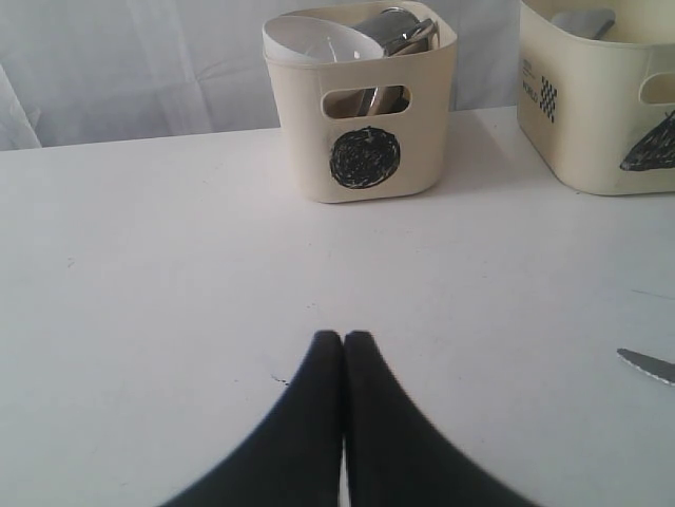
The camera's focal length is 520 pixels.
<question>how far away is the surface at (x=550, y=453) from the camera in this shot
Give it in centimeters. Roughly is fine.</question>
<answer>30</answer>
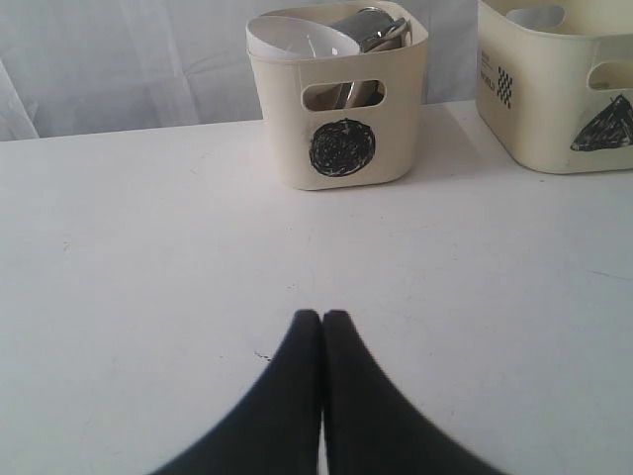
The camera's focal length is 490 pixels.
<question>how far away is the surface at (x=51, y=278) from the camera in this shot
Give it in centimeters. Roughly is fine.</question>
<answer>47</answer>
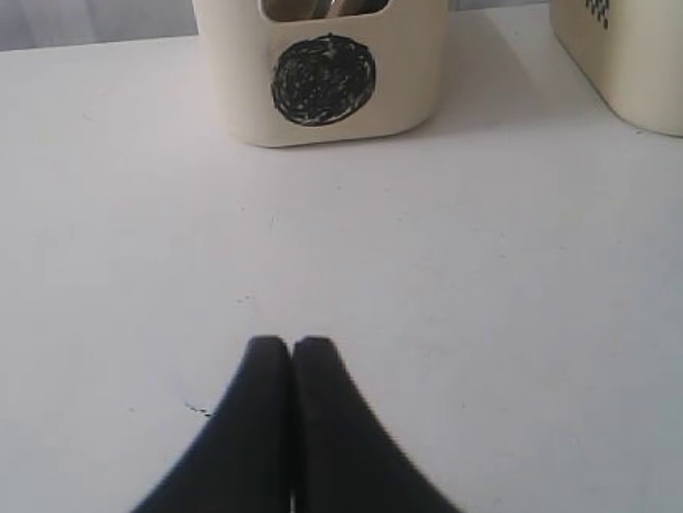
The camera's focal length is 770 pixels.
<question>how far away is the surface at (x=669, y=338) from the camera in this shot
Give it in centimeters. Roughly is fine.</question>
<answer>37</answer>
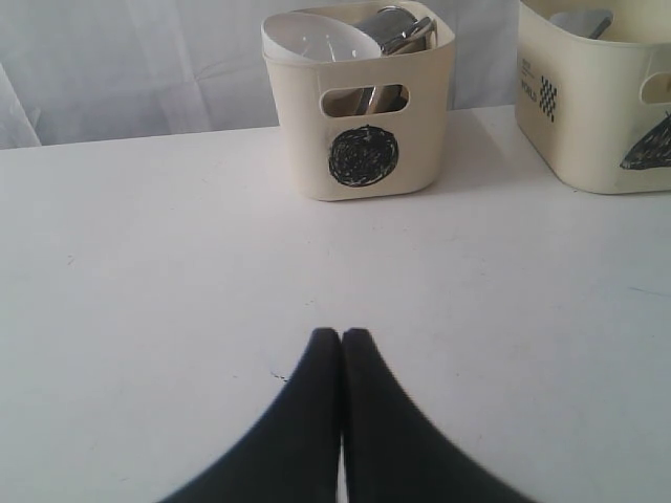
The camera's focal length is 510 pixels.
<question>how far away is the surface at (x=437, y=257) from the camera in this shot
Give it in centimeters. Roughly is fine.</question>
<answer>43</answer>
